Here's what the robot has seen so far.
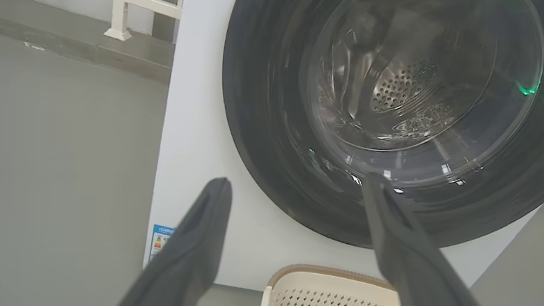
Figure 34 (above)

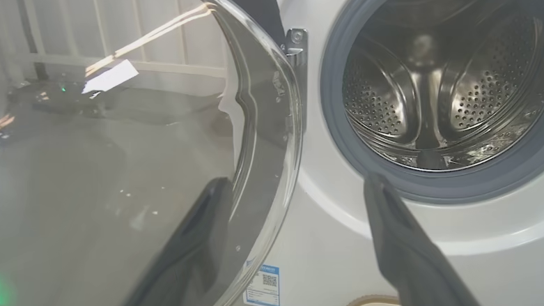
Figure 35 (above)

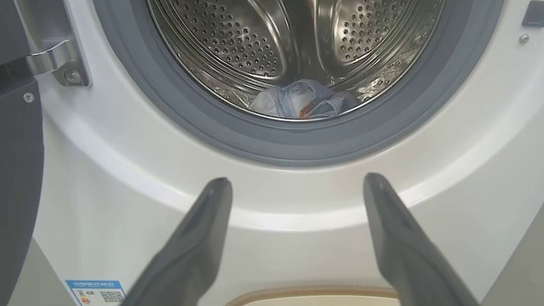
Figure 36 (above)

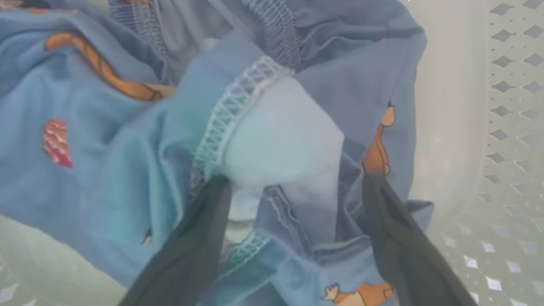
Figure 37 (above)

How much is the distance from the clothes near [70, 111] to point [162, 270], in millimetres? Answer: 63 mm
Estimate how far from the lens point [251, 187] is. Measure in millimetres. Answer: Approximately 98 mm.
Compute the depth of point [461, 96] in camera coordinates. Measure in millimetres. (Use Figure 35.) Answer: Approximately 732 mm.
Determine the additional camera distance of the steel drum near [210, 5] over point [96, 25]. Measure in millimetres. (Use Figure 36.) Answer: I'd say 320 mm.
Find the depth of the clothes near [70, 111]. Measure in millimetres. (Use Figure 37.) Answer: Depth: 108 mm.
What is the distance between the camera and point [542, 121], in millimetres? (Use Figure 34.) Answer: Looks like 416 mm.
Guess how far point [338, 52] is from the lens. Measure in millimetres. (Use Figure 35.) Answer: Roughly 434 mm.
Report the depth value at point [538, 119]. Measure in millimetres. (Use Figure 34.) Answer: The camera is 418 mm from point [538, 119].
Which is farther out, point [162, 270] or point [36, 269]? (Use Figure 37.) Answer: I think point [36, 269].
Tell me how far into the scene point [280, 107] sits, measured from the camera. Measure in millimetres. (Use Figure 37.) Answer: Somewhere near 88 mm.
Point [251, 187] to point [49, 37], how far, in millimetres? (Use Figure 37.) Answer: The distance is about 84 mm.
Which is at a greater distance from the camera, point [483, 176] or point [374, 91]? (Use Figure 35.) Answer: point [374, 91]
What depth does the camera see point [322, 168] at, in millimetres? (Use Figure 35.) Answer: Roughly 516 mm from the viewpoint.
